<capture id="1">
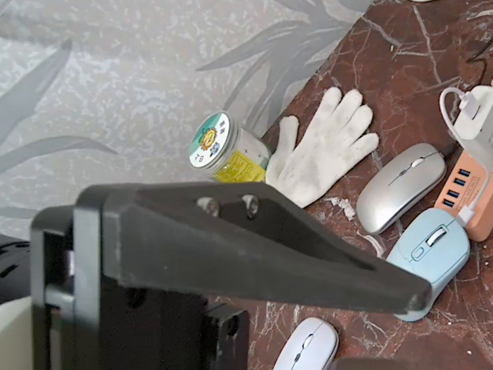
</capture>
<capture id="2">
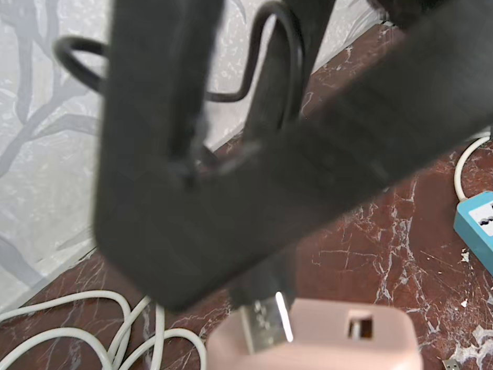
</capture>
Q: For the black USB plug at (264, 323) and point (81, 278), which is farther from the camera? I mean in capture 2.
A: point (81, 278)
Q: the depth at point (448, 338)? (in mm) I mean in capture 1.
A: 361 mm
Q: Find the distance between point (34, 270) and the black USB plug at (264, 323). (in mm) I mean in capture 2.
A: 557 mm
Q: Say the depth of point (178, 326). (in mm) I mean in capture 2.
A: 404 mm
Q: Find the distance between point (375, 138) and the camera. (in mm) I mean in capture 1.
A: 520 mm
